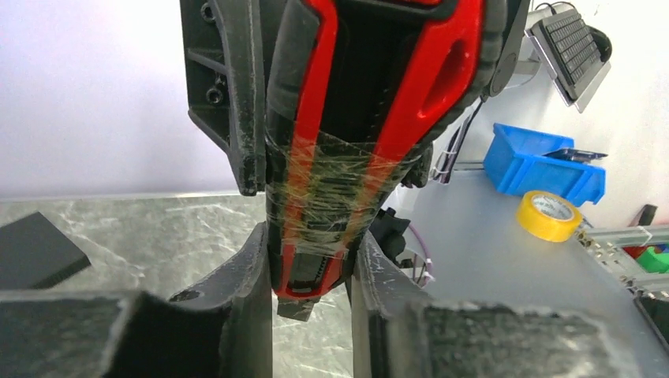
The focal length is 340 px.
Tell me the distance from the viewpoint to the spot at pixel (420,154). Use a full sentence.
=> The spot at pixel (420,154) has a depth from the camera of 8.1 cm.
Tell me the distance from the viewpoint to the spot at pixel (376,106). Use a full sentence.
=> The spot at pixel (376,106) has a depth from the camera of 7.0 cm.
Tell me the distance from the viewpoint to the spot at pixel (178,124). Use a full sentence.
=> The spot at pixel (178,124) has a depth from the camera of 65.7 cm.
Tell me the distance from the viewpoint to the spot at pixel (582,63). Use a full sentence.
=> The spot at pixel (582,63) has a depth from the camera of 63.3 cm.
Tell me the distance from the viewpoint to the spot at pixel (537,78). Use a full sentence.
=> The spot at pixel (537,78) has a depth from the camera of 88.5 cm.
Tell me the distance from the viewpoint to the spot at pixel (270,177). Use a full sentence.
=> The spot at pixel (270,177) has a depth from the camera of 8.1 cm.
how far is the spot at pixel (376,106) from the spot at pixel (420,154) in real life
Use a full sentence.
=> Measured in 3D, the distance from the spot at pixel (420,154) to the spot at pixel (376,106) is 1.8 cm.
